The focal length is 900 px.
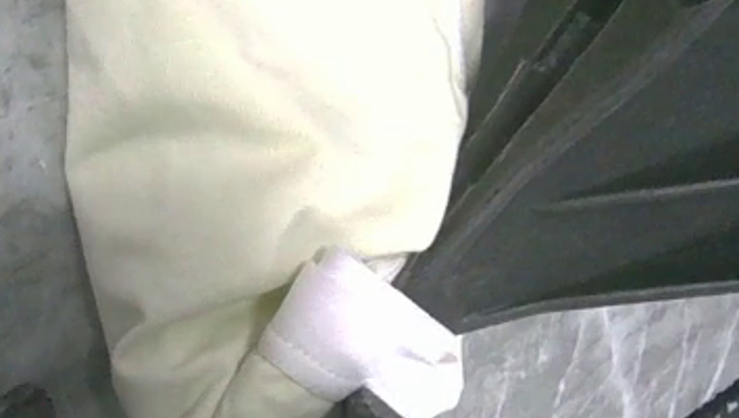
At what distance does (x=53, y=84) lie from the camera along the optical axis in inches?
5.41

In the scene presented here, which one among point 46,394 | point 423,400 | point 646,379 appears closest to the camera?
point 46,394

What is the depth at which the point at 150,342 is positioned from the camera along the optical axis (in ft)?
0.478

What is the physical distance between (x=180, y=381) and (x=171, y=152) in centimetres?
3.8

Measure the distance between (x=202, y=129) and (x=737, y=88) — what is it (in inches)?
3.51

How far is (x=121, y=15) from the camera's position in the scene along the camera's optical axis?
0.137 meters

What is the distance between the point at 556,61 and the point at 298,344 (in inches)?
2.62

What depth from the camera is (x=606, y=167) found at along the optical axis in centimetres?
16.5

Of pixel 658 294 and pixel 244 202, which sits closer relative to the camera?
pixel 244 202

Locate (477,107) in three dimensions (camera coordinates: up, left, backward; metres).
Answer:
(0.018, -0.019, -0.173)

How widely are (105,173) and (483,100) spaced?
72 mm

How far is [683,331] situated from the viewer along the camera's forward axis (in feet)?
0.935

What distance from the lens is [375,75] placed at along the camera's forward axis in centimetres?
15.6

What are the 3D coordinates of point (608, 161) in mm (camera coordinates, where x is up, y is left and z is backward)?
(8, -40, -164)

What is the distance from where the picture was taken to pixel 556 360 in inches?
9.55

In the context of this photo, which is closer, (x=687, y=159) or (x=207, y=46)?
(x=207, y=46)

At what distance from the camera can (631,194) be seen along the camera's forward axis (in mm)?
165

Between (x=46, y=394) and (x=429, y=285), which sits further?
(x=429, y=285)

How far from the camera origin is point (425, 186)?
6.34 inches

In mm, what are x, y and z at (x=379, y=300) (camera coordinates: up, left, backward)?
(-16, -1, -153)

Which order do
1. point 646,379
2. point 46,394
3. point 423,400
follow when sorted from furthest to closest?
point 646,379, point 423,400, point 46,394

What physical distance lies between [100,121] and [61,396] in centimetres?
4.7

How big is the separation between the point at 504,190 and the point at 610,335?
0.364 ft
